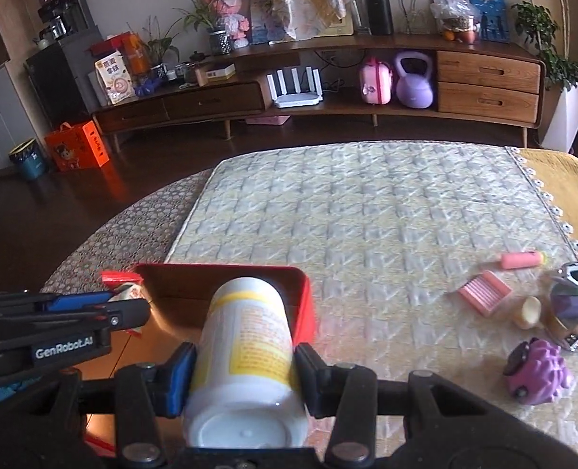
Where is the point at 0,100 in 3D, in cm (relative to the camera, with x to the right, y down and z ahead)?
(-225.8, -117.5, 201.2)

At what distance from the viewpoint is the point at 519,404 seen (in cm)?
21.9

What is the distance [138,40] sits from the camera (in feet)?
6.068

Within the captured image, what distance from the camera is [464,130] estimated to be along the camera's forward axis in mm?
1509

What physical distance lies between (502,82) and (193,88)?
1489 millimetres

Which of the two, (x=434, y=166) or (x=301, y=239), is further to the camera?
(x=434, y=166)

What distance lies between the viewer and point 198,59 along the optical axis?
5.753ft

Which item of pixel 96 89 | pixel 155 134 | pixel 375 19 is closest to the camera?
pixel 375 19

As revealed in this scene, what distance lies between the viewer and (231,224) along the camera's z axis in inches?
18.18

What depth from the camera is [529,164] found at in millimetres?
481

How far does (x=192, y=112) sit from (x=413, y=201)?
1.627 meters

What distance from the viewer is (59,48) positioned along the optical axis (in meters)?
1.637

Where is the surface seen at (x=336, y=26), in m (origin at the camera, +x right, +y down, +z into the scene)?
(0.261, -1.034, 1.539)

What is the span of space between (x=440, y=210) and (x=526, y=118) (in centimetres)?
136.1

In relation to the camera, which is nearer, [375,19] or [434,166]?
[434,166]

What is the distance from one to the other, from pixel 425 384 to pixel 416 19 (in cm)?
190.7

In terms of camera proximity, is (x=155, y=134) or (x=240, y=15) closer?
(x=240, y=15)

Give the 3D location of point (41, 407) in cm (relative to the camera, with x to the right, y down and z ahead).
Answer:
(-5.9, 4.1, 6.2)

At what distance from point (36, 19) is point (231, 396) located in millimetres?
3001

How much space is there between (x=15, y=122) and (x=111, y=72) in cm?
115.2

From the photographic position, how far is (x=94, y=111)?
75.68 inches

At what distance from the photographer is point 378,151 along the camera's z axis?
21.72 inches

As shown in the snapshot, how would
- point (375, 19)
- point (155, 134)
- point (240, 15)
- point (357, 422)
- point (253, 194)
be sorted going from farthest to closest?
point (155, 134), point (240, 15), point (375, 19), point (253, 194), point (357, 422)
